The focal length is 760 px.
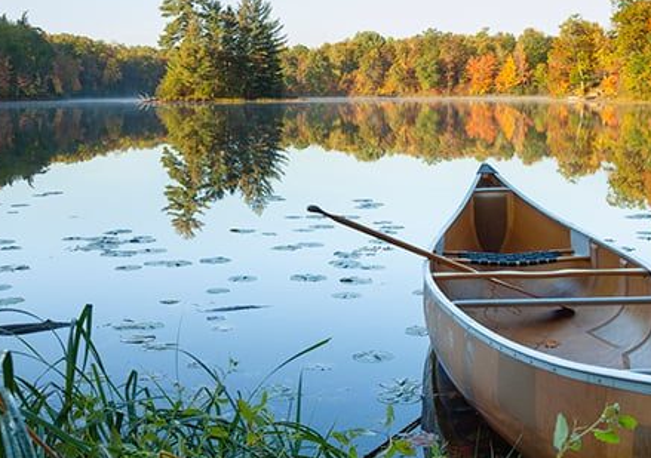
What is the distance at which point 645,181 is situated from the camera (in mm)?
11026

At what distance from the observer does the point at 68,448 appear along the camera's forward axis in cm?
142

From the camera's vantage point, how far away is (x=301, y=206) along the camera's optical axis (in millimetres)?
9648

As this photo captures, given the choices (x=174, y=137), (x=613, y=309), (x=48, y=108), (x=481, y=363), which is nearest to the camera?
(x=481, y=363)

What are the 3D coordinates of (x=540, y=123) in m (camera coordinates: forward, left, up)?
(28.21, -8.18, 4.01)

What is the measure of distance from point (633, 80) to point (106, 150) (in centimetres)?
3693

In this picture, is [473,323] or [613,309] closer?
[473,323]

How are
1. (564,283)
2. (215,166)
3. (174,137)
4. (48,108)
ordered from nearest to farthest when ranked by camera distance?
1. (564,283)
2. (215,166)
3. (174,137)
4. (48,108)

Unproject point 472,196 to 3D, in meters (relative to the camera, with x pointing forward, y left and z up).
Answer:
(6.10, -1.19, 0.27)

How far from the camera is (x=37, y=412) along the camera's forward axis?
5.50ft

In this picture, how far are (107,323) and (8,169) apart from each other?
9659mm

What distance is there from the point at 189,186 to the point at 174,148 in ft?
21.0

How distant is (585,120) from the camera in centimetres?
2925

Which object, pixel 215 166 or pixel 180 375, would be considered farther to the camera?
pixel 215 166

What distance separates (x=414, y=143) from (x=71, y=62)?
57175mm

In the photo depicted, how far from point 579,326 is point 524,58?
71.1m

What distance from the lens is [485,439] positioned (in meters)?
3.40

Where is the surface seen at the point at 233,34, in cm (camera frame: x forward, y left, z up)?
(5367, 617, 1336)

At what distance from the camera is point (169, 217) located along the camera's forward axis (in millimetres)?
9006

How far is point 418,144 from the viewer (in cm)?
1962

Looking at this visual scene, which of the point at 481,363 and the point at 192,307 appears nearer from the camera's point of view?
the point at 481,363

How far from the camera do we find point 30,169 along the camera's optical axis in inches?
538

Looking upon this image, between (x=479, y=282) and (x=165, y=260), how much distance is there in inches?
122
